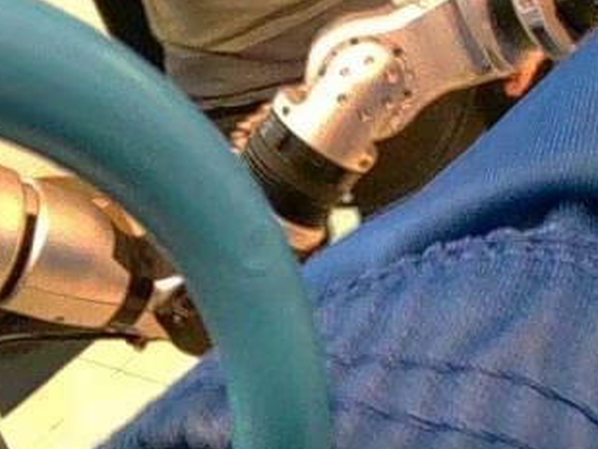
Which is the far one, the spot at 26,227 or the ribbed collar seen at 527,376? The spot at 26,227.
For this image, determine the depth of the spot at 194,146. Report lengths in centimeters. 6.7 cm.
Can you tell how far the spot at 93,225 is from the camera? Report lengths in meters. 0.366 m.
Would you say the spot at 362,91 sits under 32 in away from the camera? Yes.
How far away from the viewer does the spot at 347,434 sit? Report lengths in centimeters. 6.4 cm.
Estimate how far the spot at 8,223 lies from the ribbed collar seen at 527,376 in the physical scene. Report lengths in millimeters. 303 mm.
